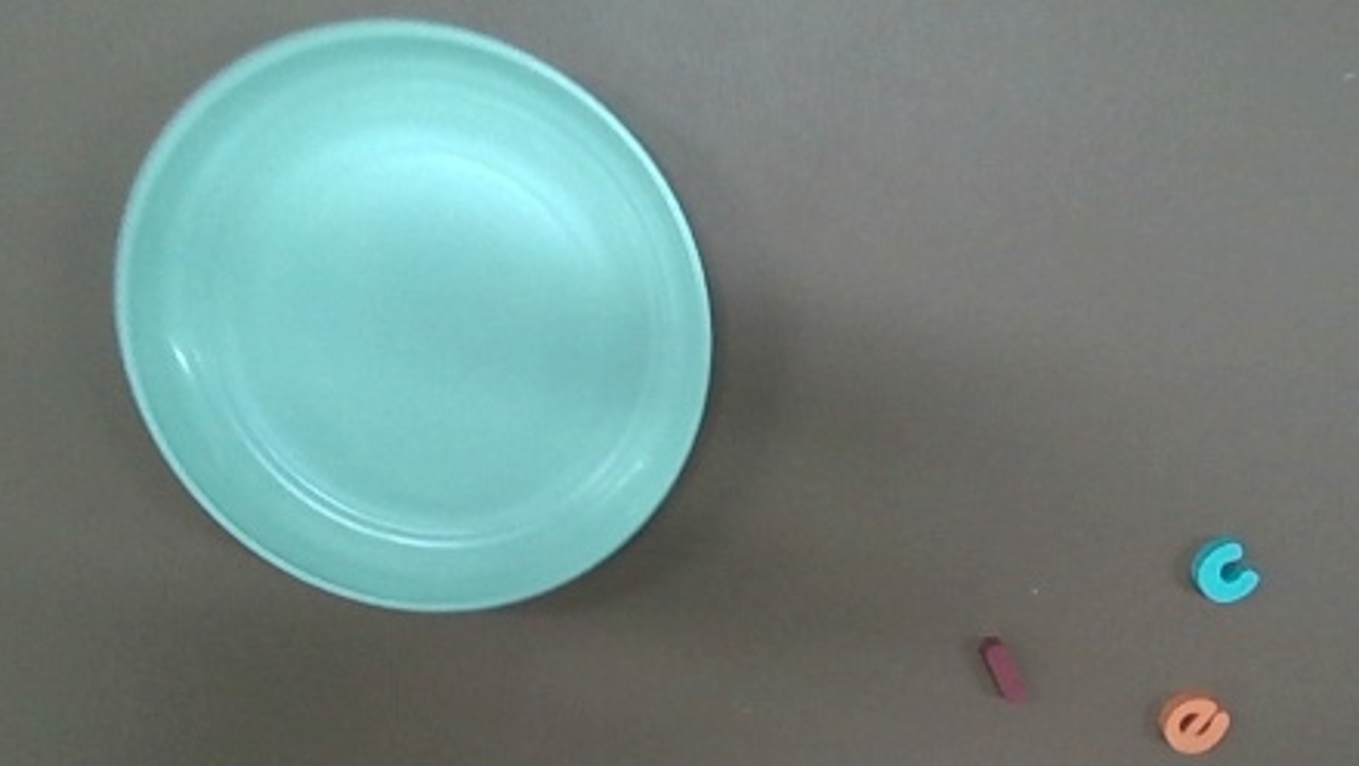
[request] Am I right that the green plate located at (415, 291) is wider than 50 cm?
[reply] No
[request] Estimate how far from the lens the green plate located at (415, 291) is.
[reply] 41.6 cm
